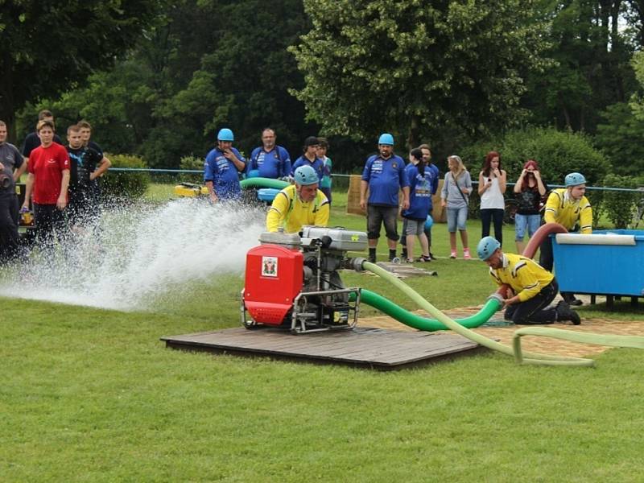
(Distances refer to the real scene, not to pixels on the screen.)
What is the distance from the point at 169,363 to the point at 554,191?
656cm

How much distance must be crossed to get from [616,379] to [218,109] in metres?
61.2

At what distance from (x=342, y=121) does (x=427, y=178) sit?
2335cm

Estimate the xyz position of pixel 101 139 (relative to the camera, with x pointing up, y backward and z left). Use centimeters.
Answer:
(697, -7419, 1507)

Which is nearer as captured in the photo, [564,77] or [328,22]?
[328,22]

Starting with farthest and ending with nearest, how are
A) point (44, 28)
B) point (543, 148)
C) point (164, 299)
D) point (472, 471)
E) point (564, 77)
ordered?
point (564, 77), point (543, 148), point (44, 28), point (164, 299), point (472, 471)

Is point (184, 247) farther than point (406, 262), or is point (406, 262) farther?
point (406, 262)

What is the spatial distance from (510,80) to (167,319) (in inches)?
1194

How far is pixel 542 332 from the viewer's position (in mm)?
8633

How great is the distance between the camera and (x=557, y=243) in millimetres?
12469

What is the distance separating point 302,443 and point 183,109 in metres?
63.6

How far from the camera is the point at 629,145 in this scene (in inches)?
2314

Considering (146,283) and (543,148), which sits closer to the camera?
(146,283)

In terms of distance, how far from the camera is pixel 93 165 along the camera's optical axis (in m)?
14.0

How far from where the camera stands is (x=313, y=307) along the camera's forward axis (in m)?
9.63

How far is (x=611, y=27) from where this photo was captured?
6619 cm

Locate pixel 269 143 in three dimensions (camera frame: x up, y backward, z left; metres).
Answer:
(1.43, -15.80, 0.77)

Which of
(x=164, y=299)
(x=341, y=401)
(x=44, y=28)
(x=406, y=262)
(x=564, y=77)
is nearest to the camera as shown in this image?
(x=341, y=401)

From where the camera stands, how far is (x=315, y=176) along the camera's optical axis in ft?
33.7

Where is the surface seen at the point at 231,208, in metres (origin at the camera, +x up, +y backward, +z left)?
(0.44, -14.60, 1.22)

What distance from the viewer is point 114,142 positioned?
243ft

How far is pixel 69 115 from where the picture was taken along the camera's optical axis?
237 feet

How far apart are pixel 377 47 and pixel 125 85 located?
38580mm
